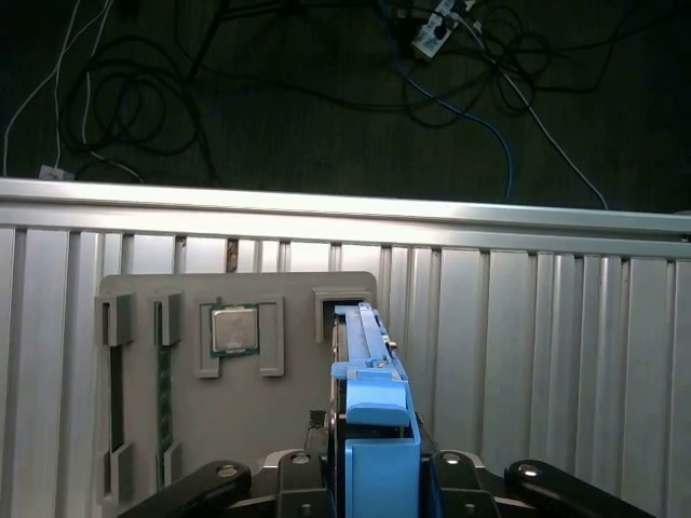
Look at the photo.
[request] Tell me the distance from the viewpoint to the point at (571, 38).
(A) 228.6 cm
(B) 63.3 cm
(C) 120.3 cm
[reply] C
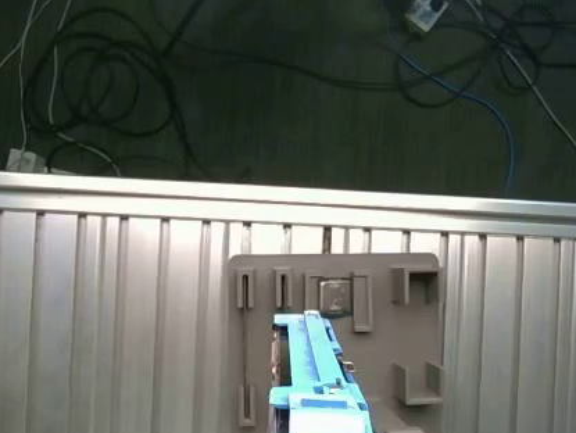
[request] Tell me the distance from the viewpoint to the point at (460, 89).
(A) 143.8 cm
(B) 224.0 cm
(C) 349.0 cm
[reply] A
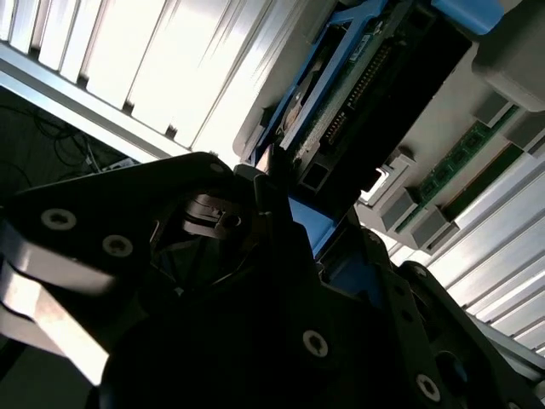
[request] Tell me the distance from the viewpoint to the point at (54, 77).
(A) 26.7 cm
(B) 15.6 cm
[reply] A
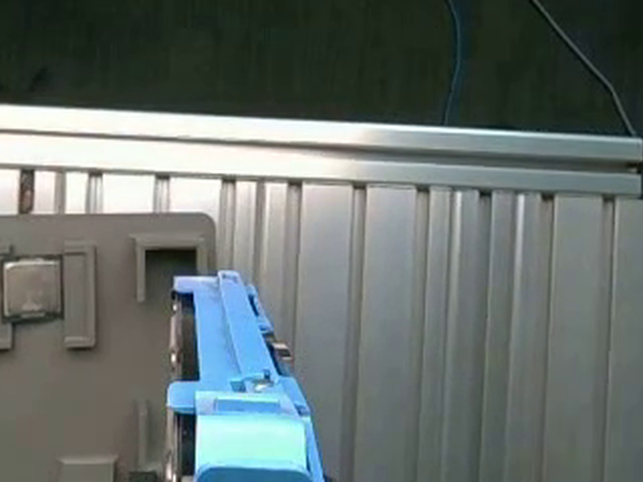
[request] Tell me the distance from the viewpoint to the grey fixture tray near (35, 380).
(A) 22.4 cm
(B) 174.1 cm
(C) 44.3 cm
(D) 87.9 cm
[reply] C
